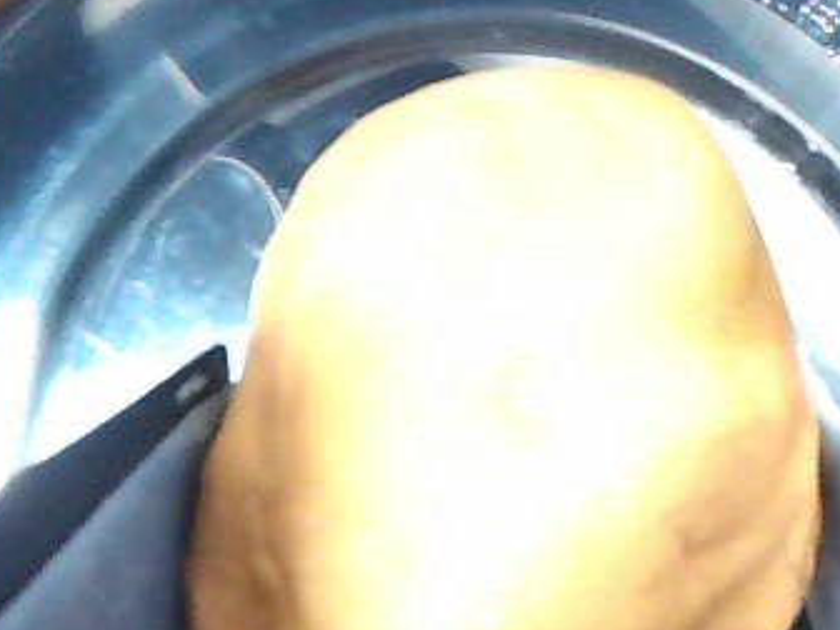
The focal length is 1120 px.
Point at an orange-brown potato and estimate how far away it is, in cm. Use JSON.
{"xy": [521, 436], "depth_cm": 8.7}
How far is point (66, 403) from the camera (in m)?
0.169
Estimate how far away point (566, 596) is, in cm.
8.3
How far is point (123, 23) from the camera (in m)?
0.156
